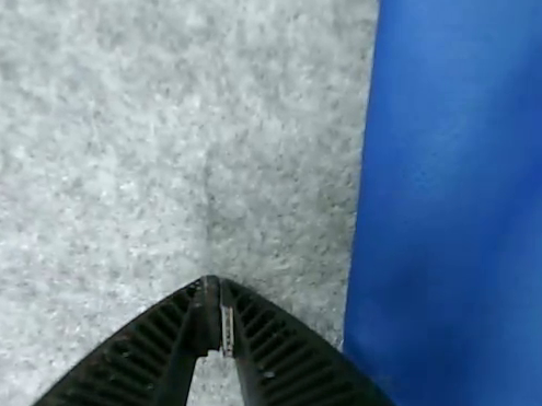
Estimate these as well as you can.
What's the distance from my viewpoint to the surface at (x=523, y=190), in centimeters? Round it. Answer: Roughly 12 cm
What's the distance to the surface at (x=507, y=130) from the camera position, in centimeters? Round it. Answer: Roughly 12 cm
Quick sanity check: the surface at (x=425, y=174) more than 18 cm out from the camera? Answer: No
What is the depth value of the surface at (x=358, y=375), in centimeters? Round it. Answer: Roughly 9 cm
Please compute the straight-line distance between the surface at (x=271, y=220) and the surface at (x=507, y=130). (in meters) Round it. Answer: Roughly 0.06 m
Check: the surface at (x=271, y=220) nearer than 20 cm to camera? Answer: Yes
